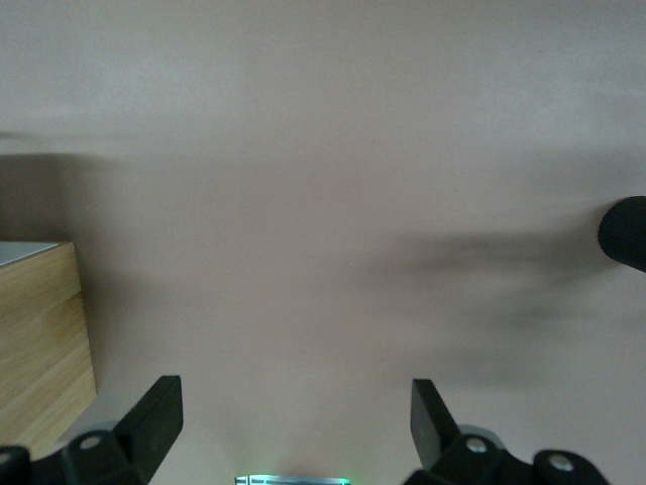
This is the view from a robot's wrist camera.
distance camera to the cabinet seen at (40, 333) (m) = 0.495
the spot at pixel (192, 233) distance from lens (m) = 0.554
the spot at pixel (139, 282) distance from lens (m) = 0.573
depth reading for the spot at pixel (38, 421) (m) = 0.496
